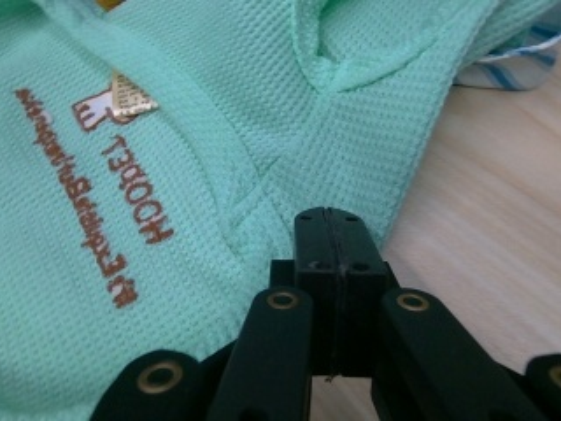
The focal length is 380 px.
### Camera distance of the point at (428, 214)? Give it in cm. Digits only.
11.8

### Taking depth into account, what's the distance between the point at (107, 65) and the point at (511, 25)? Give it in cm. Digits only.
13.2

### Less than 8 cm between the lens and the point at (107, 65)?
no

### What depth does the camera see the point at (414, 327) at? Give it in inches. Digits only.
2.4

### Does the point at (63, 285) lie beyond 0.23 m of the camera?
no

